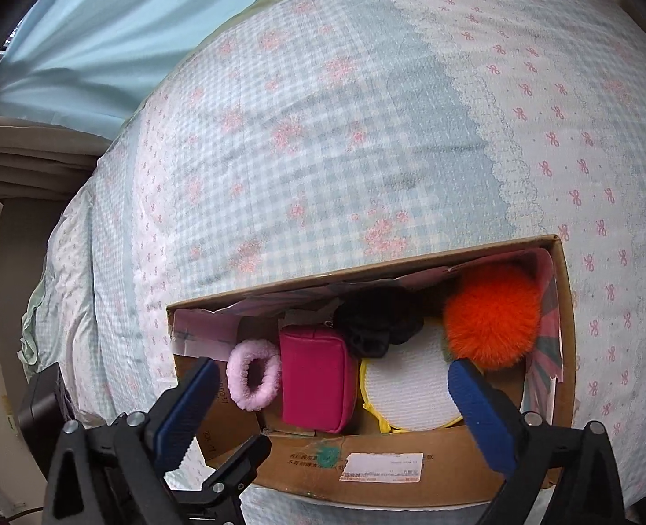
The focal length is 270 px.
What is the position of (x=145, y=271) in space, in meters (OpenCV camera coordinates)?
(-0.331, 0.010, 0.426)

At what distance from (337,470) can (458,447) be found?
0.337 ft

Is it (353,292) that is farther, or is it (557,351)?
(353,292)

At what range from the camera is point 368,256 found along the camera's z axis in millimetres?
249

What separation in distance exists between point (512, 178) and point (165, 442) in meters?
0.29

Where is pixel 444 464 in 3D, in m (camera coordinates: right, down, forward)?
(0.092, 0.151, 0.146)

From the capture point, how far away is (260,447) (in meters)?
0.13

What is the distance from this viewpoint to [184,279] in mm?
367

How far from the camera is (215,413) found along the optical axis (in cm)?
23.6

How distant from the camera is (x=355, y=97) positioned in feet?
0.84

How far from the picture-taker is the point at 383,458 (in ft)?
0.58

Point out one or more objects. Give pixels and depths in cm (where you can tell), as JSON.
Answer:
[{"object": "blue curtain", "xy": [89, 41]}, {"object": "black scrunchie", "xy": [375, 327], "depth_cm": 18.6}, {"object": "open cardboard box", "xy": [375, 476], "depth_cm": 15.8}, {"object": "pink fluffy scrunchie", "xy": [255, 379], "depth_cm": 24.8}]

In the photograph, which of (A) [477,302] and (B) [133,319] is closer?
(A) [477,302]

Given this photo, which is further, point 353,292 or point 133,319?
point 133,319

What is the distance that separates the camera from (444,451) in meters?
0.16

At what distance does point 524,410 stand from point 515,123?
26.1 cm

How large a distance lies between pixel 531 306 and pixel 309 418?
204mm

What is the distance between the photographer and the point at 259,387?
0.23 m
